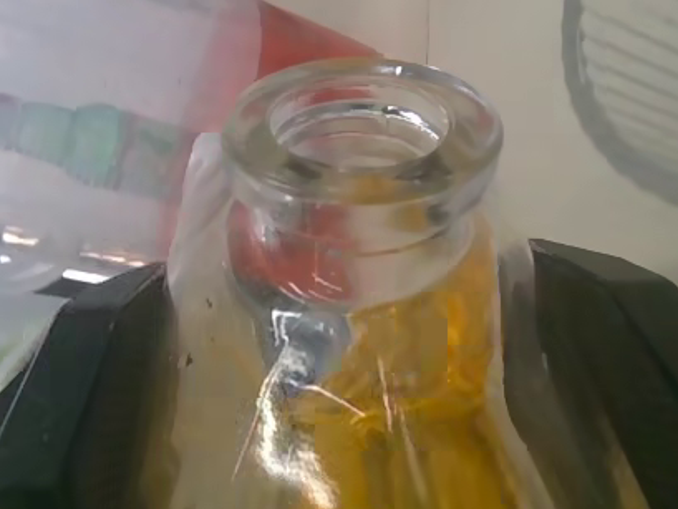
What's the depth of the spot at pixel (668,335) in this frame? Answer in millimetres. ~71 millimetres.
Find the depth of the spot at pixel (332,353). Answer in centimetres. ~7.9 centimetres.
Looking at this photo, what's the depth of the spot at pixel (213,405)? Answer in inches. ~3.0 inches.
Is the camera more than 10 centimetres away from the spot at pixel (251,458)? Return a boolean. False
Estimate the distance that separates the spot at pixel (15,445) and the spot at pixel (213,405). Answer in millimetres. ~24 millimetres.
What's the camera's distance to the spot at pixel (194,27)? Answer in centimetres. ~28.4 centimetres.
